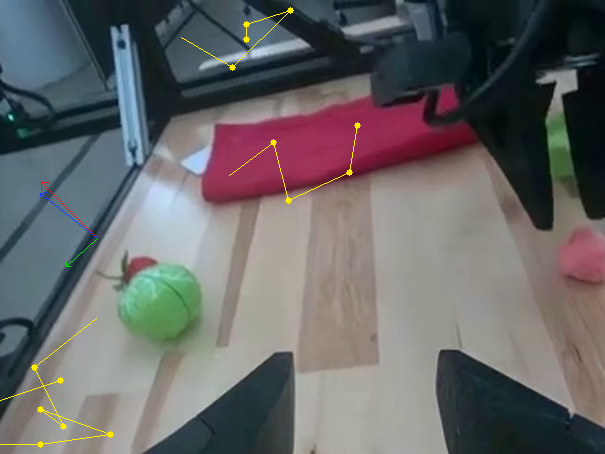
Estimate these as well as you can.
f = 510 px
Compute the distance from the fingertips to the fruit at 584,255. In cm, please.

20.6

